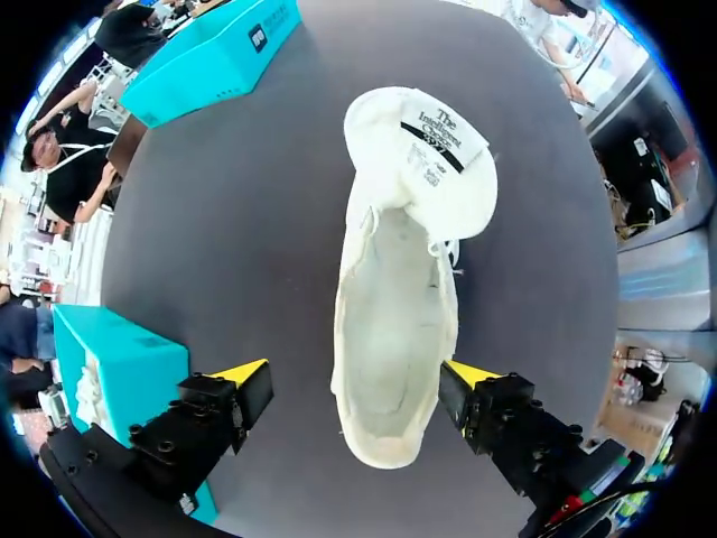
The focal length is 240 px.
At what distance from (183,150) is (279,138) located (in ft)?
0.650

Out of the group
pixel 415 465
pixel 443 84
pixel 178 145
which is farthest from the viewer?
pixel 178 145

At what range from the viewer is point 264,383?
0.094 m

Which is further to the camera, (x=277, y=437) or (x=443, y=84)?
(x=443, y=84)

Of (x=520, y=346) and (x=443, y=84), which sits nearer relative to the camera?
(x=520, y=346)

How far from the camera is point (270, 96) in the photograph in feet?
0.921

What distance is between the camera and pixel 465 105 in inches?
10.02

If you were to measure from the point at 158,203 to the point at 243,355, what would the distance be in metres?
0.291

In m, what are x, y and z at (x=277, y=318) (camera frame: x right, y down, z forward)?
(-0.084, 0.047, 0.238)

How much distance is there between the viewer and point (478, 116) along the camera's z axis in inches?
9.88

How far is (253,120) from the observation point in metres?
0.276

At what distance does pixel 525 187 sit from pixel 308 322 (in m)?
0.312

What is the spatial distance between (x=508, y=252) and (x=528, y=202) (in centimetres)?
8.1

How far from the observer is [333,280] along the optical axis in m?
0.238

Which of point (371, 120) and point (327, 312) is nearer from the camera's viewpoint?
point (371, 120)

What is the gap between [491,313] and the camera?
222 mm

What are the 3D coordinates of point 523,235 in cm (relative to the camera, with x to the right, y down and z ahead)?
(19.8, -4.5, 22.8)

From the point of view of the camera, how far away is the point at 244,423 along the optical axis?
0.231 ft

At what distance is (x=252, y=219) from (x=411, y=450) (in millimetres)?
271

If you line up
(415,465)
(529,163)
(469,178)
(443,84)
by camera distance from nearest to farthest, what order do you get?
(469,178) → (415,465) → (529,163) → (443,84)

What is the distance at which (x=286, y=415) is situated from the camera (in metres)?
0.224

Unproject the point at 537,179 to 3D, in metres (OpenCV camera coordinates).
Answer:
(0.245, -0.128, 0.234)

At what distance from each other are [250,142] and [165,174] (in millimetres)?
183
